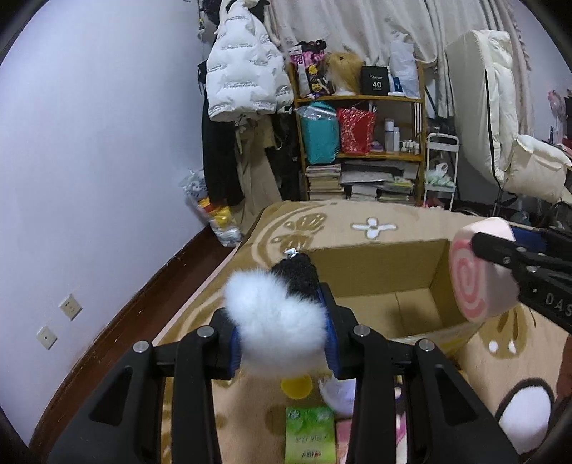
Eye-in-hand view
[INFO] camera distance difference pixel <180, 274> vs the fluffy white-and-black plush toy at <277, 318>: 108.9 cm
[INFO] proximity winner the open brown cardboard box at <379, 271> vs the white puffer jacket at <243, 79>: The open brown cardboard box
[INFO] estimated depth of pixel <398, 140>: 105.6 cm
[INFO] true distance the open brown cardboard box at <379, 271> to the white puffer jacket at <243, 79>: 85.6 cm
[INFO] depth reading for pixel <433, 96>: 90.6 cm
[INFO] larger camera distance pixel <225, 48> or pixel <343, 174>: Pixel <343, 174>
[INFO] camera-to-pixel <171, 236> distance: 112.0 cm
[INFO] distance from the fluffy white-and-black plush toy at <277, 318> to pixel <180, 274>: 125.9 cm
